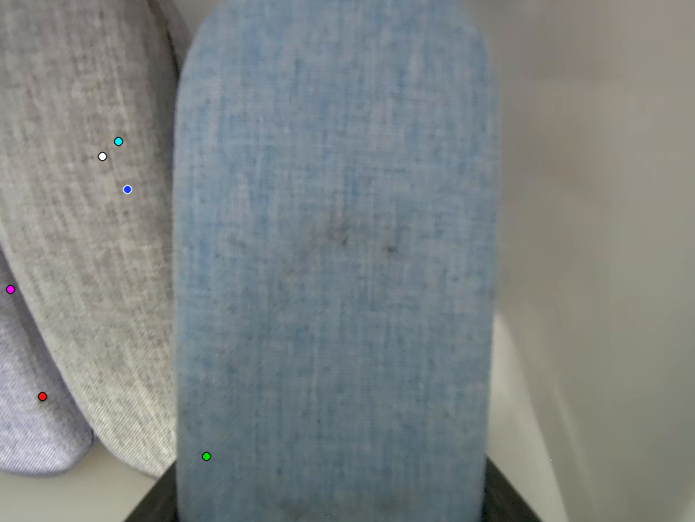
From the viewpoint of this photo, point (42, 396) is 12 centimeters away.
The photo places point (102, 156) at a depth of 8 centimeters.
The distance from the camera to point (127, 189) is 8 centimeters.
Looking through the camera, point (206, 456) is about 7 centimeters away.
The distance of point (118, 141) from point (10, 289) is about 6 centimeters.
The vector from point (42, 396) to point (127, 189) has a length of 8 centimeters.
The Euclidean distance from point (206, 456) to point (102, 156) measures 6 centimeters.
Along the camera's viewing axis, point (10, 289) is 10 centimeters out.
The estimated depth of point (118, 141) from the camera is 8 centimeters.
